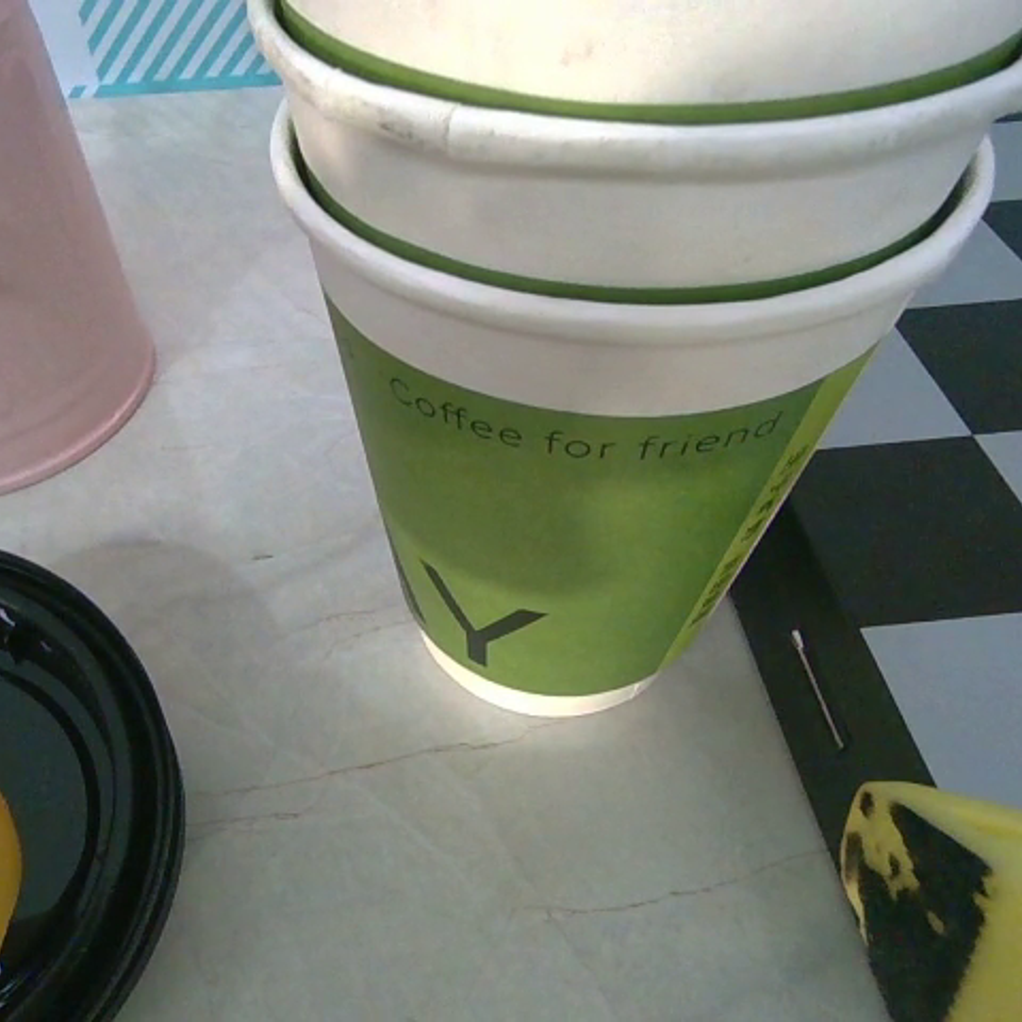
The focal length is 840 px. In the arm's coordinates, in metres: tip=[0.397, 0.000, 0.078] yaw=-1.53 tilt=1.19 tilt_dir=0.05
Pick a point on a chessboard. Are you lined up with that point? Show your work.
Chessboard: pixel (920, 597)
Going straight down, the gripper lands at: (438, 978)
Error right in the picture ≈ 0.083 m
Error up in the picture ≈ 0.048 m
Picture right, in the arm's axes = (cos(yaw), sin(yaw)) = (cos(-1.53), sin(-1.53)) = (0.041, -0.999)
Picture up, in the arm's axes = (-sin(yaw), cos(yaw)) = (0.999, 0.041)
Move = error right * picture right + error up * picture up = 0.083 * (0.041, -0.999) + 0.048 * (0.999, 0.041) = (0.051, -0.081) m
New position = tip + move = (0.397, 0.000) + (0.051, -0.081) = (0.448, -0.081) m
Distance to move = sqrt(0.051^2 + (-0.081)^2) = 0.096 m
Lined up (within 0.02 m)? 0.096 >= 0.02, so no
